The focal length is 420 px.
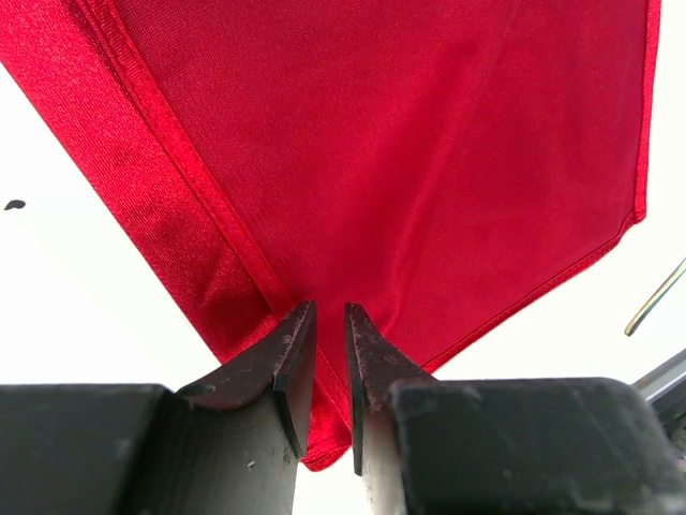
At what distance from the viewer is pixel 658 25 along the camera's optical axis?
0.646ft

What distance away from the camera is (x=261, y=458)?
57mm

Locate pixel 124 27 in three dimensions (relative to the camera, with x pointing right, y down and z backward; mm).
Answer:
(-60, -64, -113)

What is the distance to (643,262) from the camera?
27.6 cm

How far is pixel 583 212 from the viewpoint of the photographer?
226 millimetres

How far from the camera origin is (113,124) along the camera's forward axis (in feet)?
0.397

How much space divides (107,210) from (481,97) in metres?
0.145

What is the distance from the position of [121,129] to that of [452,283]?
15.2 cm

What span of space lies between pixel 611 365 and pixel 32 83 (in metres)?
0.369

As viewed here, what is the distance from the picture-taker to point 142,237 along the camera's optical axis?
13.7cm

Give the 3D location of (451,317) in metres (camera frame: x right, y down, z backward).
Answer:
(0.054, 0.027, -0.212)

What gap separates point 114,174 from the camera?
12.6 centimetres

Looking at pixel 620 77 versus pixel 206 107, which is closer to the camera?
pixel 206 107

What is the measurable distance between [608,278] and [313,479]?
217 mm

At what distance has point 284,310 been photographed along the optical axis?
0.166 meters

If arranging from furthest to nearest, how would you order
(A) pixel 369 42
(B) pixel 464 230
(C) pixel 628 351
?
(C) pixel 628 351 → (B) pixel 464 230 → (A) pixel 369 42

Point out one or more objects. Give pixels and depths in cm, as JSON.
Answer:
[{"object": "napkin", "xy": [407, 161], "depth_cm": 16.6}]

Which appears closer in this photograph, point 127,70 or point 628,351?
point 127,70
